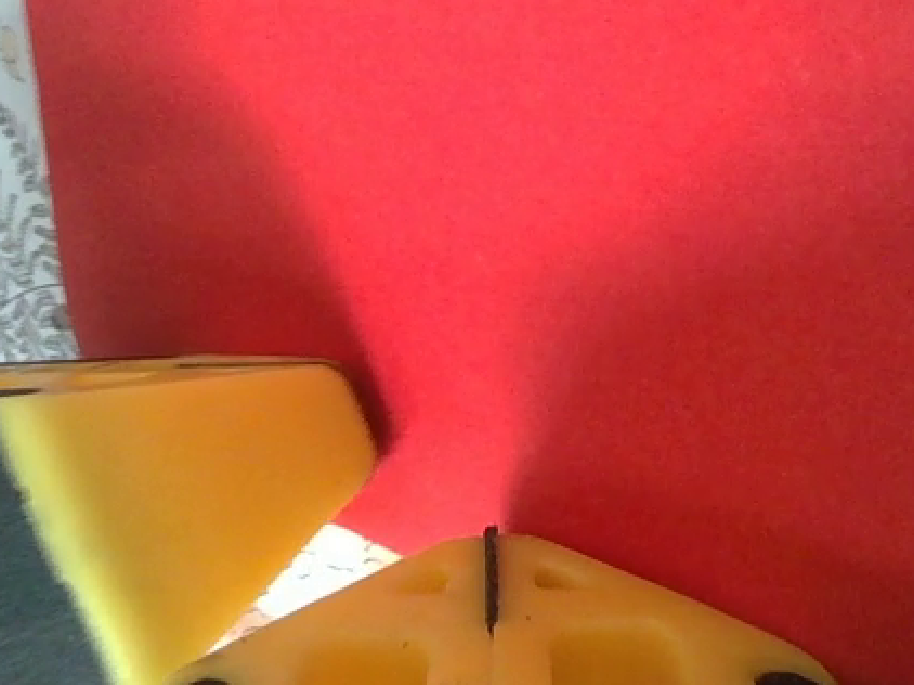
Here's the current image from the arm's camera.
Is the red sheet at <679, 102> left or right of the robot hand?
Right.
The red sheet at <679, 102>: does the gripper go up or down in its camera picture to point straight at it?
Up.
